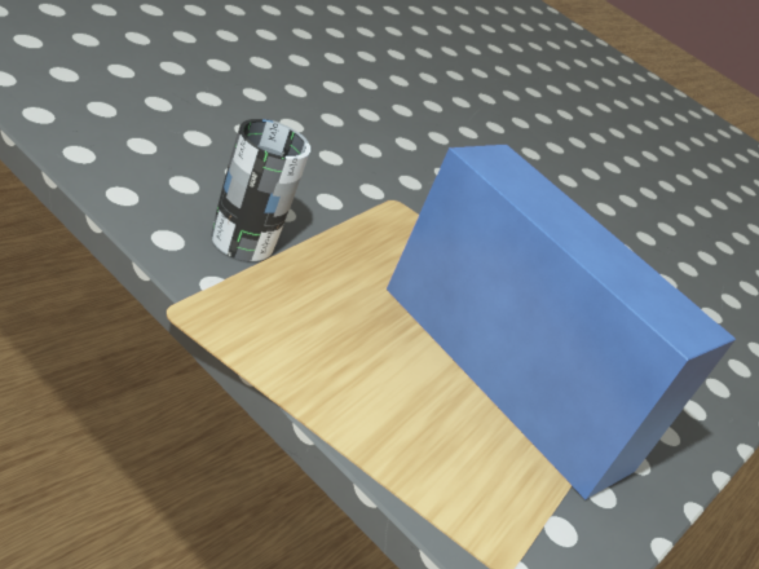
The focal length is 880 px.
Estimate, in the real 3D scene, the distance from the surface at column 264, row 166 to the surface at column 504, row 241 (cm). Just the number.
17.2
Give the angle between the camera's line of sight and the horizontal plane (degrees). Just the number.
33
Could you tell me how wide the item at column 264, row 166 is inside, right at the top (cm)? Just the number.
4.5
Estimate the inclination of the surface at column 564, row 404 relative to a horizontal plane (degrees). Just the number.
90
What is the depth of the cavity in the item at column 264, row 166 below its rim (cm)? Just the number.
8.4
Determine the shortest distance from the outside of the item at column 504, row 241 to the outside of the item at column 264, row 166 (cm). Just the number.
9.0
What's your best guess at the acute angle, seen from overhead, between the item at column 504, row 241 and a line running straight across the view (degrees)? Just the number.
51
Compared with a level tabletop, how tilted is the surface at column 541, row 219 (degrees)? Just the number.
1
